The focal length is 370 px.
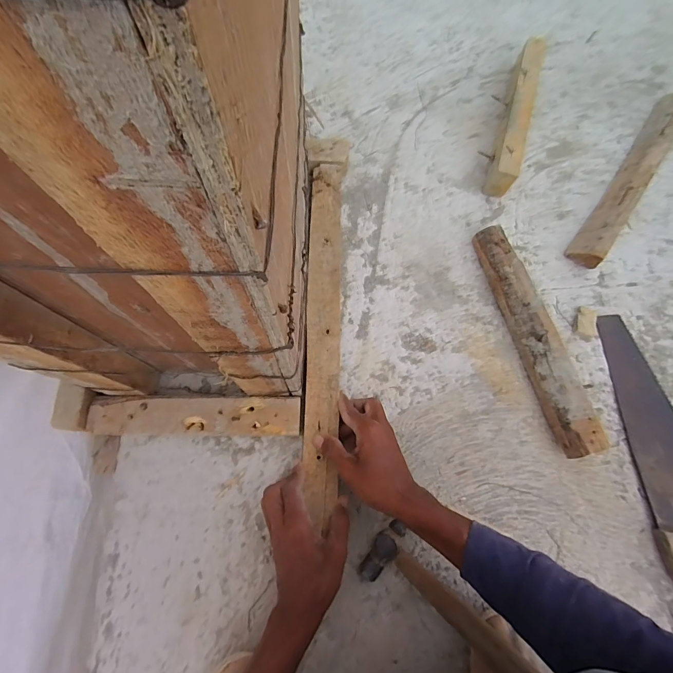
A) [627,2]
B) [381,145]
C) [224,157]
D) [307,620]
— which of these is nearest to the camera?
[224,157]

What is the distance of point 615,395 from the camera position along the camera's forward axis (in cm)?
56.6

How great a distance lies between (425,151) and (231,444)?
61.1 centimetres

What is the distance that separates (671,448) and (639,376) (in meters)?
0.11

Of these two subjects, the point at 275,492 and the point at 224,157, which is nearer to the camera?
the point at 224,157

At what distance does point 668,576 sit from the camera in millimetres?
489

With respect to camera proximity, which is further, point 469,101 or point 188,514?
point 469,101

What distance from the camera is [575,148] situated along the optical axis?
70.6 cm

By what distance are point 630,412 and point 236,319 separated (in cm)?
60.8

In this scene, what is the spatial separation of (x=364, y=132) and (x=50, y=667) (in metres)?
0.90

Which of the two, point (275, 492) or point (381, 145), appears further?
point (381, 145)

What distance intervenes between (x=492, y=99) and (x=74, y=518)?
97.4 centimetres

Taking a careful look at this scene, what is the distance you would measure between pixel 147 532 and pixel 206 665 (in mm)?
165

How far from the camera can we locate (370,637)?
454 mm

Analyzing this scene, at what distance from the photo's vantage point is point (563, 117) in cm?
72.9

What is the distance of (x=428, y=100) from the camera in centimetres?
72.9

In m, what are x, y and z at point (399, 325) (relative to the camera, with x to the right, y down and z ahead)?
(0.101, -0.017, 0.588)

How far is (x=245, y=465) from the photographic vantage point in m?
0.51

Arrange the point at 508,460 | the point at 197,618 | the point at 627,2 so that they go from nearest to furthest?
the point at 197,618 < the point at 508,460 < the point at 627,2

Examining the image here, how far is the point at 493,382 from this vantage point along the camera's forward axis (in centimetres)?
56.0

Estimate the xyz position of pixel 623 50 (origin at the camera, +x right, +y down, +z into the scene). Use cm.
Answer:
(61.0, -60.8, 78.8)

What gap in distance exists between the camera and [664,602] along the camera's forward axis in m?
0.48

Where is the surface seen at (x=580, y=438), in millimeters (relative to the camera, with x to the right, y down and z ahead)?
(334, 140, 506)
